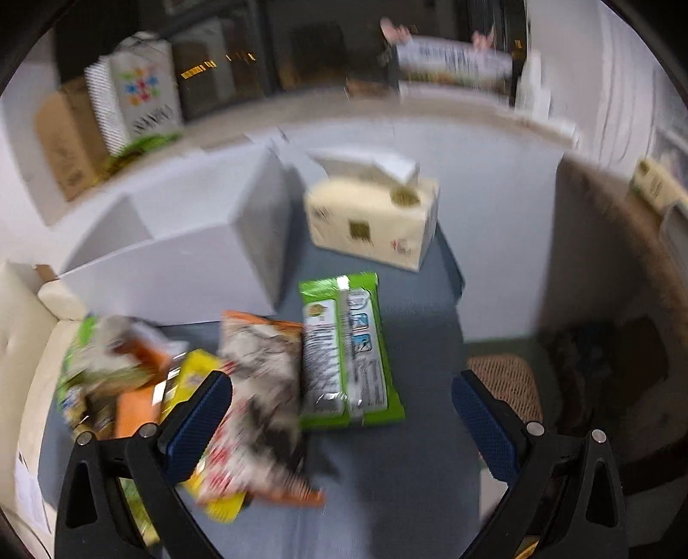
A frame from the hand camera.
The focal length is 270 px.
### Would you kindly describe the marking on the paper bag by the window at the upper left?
It has a cluster of colourful shapes above some dark lettering.

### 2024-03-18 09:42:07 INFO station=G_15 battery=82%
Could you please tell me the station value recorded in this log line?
G_15

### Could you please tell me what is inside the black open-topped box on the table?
The open-topped box is actually white.

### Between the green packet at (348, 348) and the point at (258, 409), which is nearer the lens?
point at (258, 409)

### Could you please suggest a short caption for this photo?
Gripper above packets on a table

